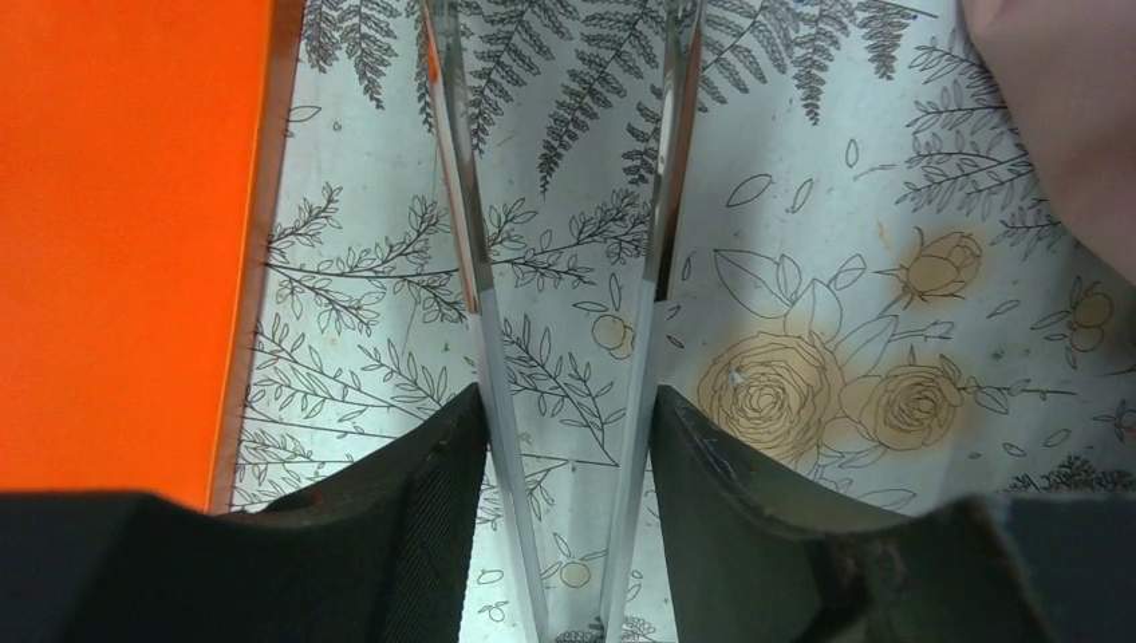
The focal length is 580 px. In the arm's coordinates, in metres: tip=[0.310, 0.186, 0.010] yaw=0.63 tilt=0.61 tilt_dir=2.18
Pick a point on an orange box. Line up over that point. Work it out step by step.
Orange box: pixel (148, 81)
Where the gripper would land: (570, 387)
Error right in the image ≈ -0.097 m
Error up in the image ≈ 0.078 m
Image right, in the arm's axes = (cos(yaw), sin(yaw)) = (cos(0.63), sin(0.63)) = (0.808, 0.589)
Image up, in the arm's axes = (-sin(yaw), cos(yaw)) = (-0.589, 0.808)
Move = error right * image right + error up * image up = -0.097 * (0.808, 0.589) + 0.078 * (-0.589, 0.808) = (-0.124, 0.006) m
Target = tip + move = (0.310, 0.186) + (-0.124, 0.006) = (0.186, 0.192) m
Length of the move = sqrt((-0.124)^2 + 0.006^2) = 0.124 m
Already lined up (within 0.02 m)? 0.124 >= 0.02, so no
